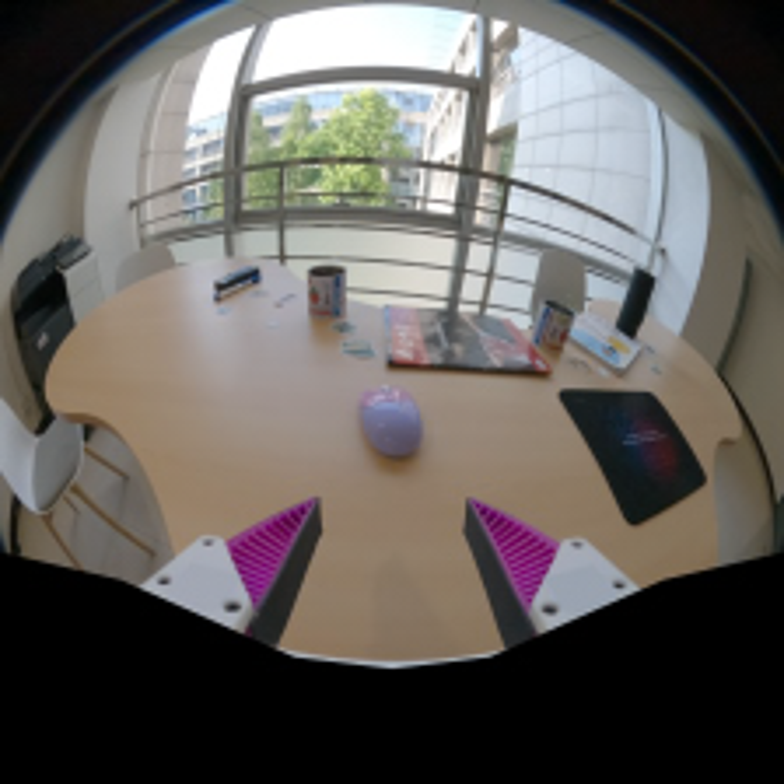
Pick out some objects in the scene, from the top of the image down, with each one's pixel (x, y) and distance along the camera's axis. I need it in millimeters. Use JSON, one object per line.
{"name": "white chair", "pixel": [561, 274], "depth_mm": 1308}
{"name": "black cylindrical bottle", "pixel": [642, 285], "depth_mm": 594}
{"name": "magazine", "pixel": [593, 334], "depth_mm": 617}
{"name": "magazine", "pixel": [425, 337], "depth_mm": 509}
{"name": "purple computer mouse", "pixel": [390, 418], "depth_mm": 310}

